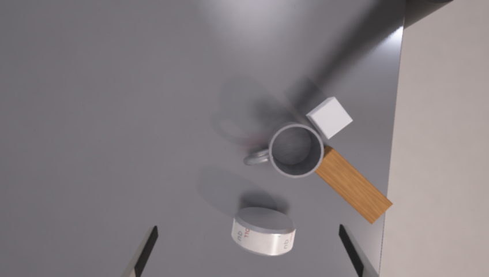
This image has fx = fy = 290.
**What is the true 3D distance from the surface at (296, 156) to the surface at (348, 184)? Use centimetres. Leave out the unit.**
8.2

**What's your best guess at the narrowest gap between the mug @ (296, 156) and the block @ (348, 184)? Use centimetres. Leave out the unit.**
0.8

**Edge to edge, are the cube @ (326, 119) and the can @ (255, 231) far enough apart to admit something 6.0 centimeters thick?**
yep

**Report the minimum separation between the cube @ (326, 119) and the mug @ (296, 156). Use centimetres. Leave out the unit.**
1.0

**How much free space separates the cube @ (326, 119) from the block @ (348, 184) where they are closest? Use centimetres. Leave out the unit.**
1.5

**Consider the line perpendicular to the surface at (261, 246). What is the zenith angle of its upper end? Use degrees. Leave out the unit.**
2

